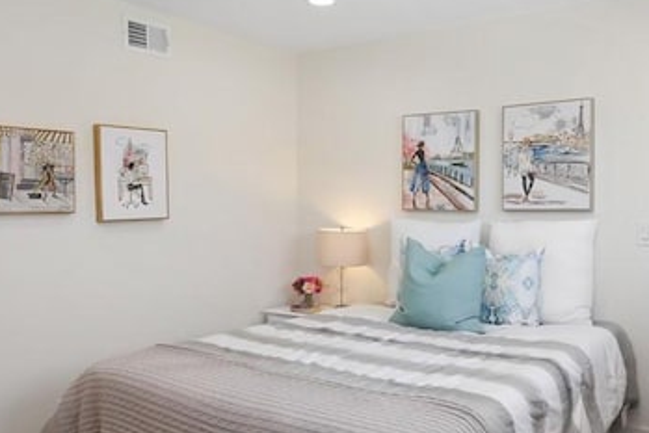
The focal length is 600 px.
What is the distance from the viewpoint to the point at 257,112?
4230mm

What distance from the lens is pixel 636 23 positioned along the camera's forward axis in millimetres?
2950

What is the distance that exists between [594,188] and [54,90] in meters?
2.87

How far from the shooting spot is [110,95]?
3.37 m

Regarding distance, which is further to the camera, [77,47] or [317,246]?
[317,246]

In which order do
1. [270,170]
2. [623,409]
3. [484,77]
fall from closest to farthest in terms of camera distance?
[623,409]
[484,77]
[270,170]

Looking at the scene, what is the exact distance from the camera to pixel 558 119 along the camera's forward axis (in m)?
3.21

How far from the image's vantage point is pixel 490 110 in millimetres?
3507

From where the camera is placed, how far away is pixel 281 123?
4.42 meters

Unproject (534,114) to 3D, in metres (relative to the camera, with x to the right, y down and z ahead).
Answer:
(1.22, -0.59, 3.30)

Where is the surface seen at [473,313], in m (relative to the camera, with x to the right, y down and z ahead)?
(0.74, 0.48, 2.93)

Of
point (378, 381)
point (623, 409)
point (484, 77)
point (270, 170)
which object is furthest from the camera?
point (270, 170)

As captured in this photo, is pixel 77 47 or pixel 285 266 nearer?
pixel 77 47

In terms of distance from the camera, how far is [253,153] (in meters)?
4.20

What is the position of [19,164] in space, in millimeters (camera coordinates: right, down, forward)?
(-1431, -258, 3020)

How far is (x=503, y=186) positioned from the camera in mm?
3456

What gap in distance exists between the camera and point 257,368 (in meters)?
2.38

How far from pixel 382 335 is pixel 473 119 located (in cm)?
150

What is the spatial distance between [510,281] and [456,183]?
2.84 ft

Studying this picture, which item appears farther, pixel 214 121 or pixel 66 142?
pixel 214 121

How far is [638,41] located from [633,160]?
0.64 m

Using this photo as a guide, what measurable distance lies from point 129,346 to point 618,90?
9.94 ft

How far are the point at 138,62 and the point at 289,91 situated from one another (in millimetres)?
1248
